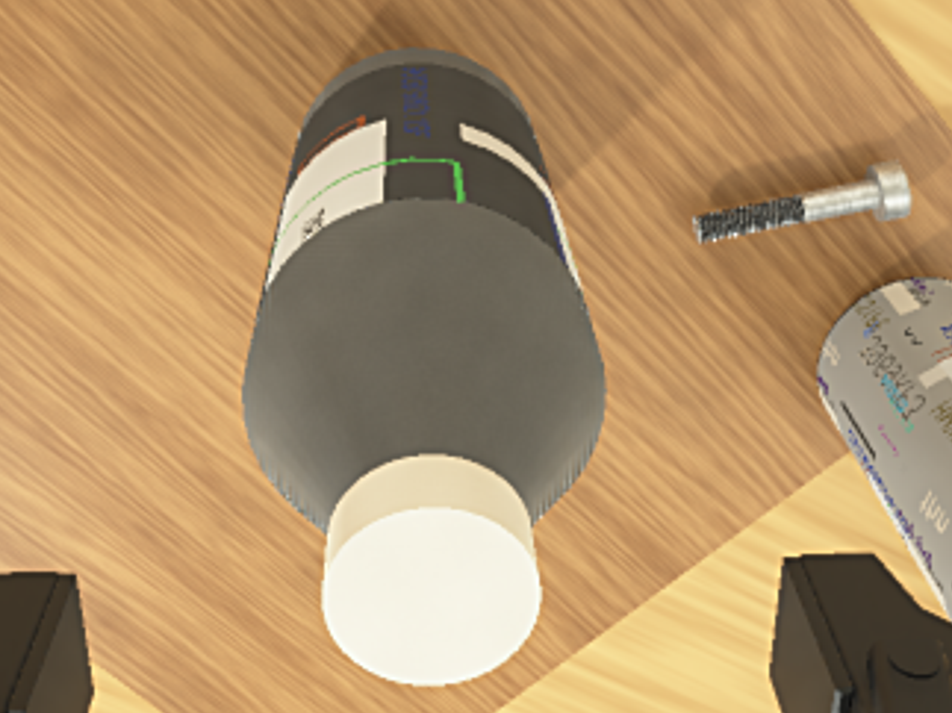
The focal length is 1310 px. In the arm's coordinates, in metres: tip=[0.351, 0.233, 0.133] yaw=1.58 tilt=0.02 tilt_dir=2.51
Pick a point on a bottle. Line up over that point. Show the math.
Bottle: at (422, 360)
Spot straight below the gripper: (423, 317)
Error right in the picture ≈ 0.000 m
Error up in the picture ≈ -0.004 m
Picture right, in the arm's axes = (cos(yaw), sin(yaw)) = (cos(1.58), sin(1.58)) = (-0.009, 1.000)
Picture up, in the arm's axes = (-sin(yaw), cos(yaw)) = (-1.000, -0.009)
Move = error right × picture right + error up × picture up = 0.000 × (-0.009, 1.000) + (-0.004) × (-1.000, -0.009) = (0.004, 0.000) m
New position = tip + move = (0.351, 0.233) + (0.004, 0.000) = (0.355, 0.233) m
Distance to move = √(0.004² + 0.000²) = 0.004 m
Lined up already (within 0.02 m)? 0.004 < 0.02, so yes
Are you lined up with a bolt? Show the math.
Bolt: at (814, 204)
Spot straight below the gripper: (423, 317)
Error right in the picture ≈ 0.103 m
Error up in the picture ≈ -0.032 m (measured in the arm's xy plane; from this camera angle, the point appears above the landing spot)
Picture right, in the arm's axes = (cos(yaw), sin(yaw)) = (cos(1.58), sin(1.58)) = (-0.009, 1.000)
Picture up, in the arm's axes = (-sin(yaw), cos(yaw)) = (-1.000, -0.009)
Move = error right × picture right + error up × picture up = 0.103 × (-0.009, 1.000) + (-0.032) × (-1.000, -0.009) = (0.031, 0.103) m
New position = tip + move = (0.351, 0.233) + (0.031, 0.103) = (0.382, 0.336) m
Distance to move = √(0.031² + 0.103²) = 0.108 m
Lined up (within 0.02 m)? 0.108 ≥ 0.02, so no
